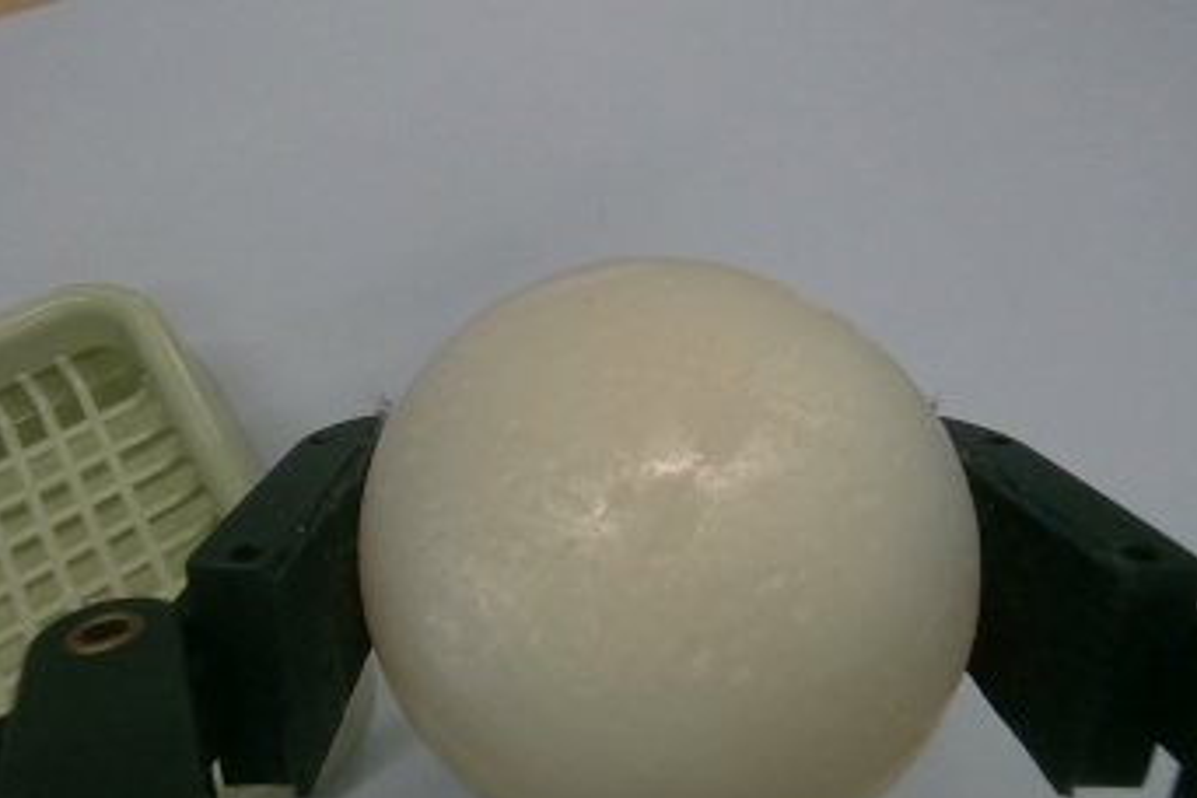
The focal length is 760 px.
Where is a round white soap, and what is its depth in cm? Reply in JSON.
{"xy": [673, 540], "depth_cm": 6.7}
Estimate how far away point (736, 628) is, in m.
0.065
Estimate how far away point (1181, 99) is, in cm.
26.4
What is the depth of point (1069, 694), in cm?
7.1
